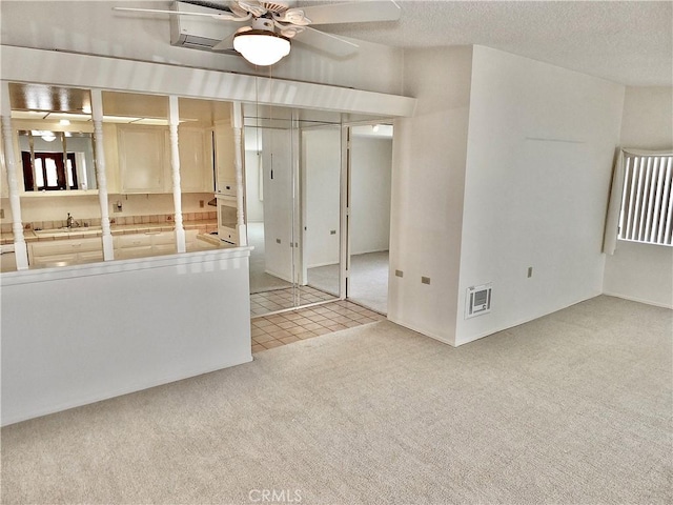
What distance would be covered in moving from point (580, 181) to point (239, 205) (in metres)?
4.23

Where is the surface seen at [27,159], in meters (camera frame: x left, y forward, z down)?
(3.38, 4.80, -1.02)

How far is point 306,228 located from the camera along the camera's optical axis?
6047mm

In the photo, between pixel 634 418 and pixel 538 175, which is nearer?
pixel 634 418

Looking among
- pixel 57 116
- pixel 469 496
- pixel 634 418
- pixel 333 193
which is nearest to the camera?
pixel 469 496

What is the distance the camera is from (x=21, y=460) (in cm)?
256

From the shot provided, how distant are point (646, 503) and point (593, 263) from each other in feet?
14.2

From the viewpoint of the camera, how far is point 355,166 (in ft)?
27.9

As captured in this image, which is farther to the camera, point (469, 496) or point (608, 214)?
point (608, 214)

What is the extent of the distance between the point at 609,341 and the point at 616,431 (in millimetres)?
1871

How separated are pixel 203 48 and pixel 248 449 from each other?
2.81 metres

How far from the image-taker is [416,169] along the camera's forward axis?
4.48 metres

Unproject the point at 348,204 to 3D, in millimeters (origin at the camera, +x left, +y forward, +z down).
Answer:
(-151, 5488, -599)

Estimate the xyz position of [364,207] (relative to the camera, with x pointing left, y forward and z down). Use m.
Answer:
(-0.55, 8.70, -0.89)

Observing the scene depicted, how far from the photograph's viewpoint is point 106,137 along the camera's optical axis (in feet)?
17.4

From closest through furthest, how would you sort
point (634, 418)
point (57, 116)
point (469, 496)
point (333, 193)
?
point (469, 496) → point (634, 418) → point (57, 116) → point (333, 193)

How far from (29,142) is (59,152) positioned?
28 cm

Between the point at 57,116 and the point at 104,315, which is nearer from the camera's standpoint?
the point at 104,315

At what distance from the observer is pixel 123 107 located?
4203mm

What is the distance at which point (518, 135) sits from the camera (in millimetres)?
4449

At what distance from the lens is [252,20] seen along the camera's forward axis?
2.28 m

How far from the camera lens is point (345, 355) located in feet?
13.4

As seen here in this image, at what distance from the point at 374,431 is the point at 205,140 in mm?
4293
